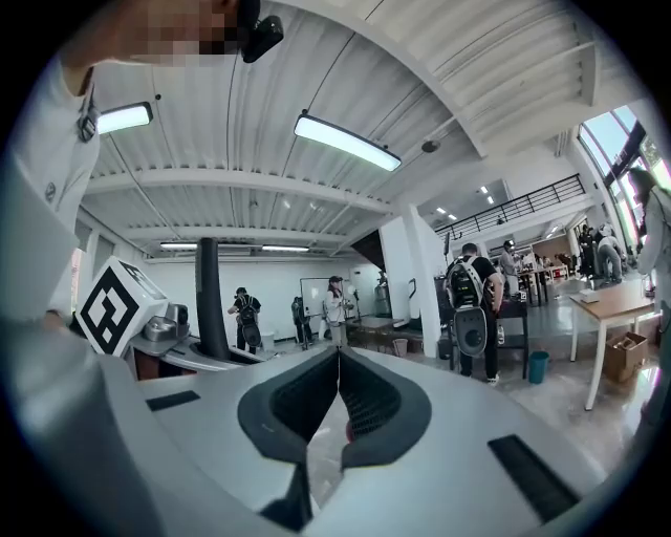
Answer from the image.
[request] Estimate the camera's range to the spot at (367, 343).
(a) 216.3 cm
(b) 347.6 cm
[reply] b
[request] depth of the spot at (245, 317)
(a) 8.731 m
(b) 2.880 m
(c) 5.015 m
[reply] b
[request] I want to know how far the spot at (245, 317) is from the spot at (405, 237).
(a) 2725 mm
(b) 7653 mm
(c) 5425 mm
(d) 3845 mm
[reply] d
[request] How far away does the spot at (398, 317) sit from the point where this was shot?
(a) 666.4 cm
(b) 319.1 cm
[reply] b
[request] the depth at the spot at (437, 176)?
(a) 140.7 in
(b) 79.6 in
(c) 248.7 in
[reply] b
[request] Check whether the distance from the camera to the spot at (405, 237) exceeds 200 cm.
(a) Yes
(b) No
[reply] a
